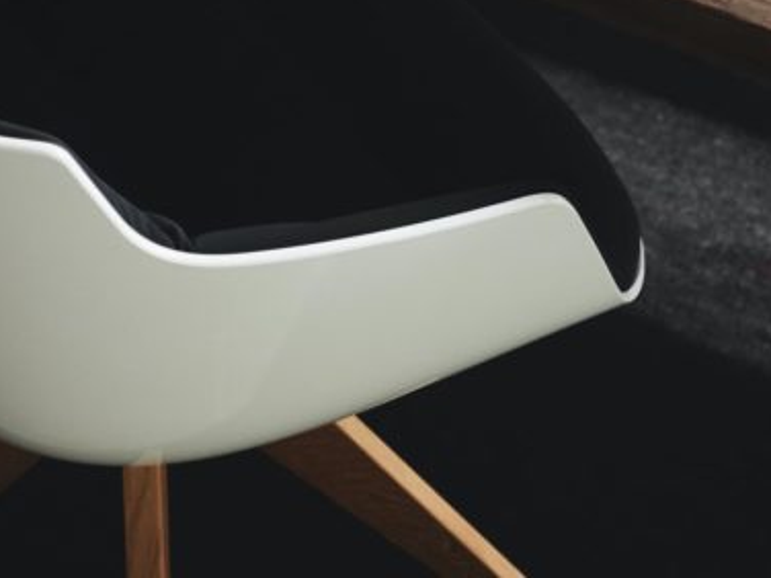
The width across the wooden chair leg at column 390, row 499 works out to 5 cm.
